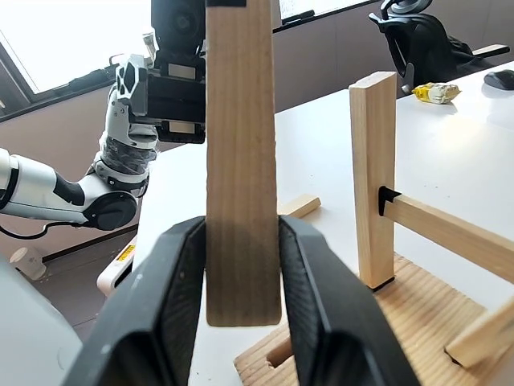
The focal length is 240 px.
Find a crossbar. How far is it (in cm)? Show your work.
Location: (446, 230)
Edge pixels: (446, 248), (462, 219)
Size in the image = √((462 - 446)² + (248 - 219)²) = 33 px
Actual size ≈ 2.5 cm
Distance = focal length × actual size / size in the image = 240 × 2.5 / 33 = 18.2 cm
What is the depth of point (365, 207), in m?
0.225
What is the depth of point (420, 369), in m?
0.204
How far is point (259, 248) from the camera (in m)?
0.095
